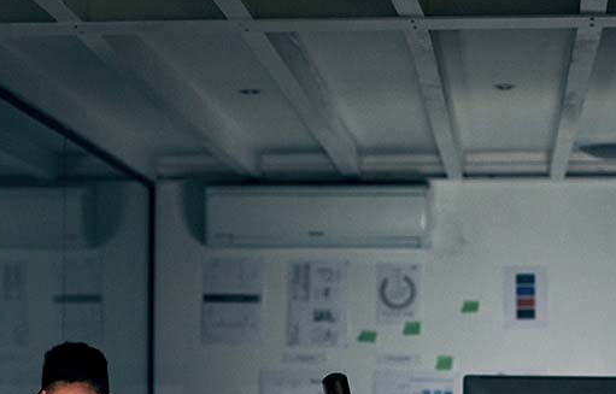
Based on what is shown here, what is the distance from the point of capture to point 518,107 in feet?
19.8

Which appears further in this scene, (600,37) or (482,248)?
(482,248)

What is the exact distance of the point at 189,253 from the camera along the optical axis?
24.2 ft

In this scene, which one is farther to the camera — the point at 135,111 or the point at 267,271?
the point at 267,271

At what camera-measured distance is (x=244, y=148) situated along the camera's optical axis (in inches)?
269

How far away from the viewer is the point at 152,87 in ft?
17.2

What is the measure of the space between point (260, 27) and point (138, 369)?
308 cm

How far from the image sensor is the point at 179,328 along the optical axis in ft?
24.0

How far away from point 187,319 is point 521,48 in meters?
2.95

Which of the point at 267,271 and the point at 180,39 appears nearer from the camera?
the point at 180,39

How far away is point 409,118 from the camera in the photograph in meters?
6.32

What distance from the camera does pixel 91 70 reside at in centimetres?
536

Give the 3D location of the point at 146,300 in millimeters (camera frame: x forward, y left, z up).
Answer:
(7255, 851, -547)

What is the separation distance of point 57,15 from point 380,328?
10.9ft

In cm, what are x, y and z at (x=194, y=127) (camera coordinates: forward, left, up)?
(589, 48, 30)

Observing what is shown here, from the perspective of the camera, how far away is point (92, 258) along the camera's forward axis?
633 cm

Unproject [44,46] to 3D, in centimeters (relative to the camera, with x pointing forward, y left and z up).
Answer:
(497, 94, 54)

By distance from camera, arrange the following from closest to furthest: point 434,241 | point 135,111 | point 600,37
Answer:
point 600,37 → point 135,111 → point 434,241

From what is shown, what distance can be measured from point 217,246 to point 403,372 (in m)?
1.18

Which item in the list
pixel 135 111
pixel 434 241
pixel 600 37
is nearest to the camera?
pixel 600 37

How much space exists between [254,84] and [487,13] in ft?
5.03

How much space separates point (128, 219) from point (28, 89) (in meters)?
1.66

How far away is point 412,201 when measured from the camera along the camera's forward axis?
7.05 m
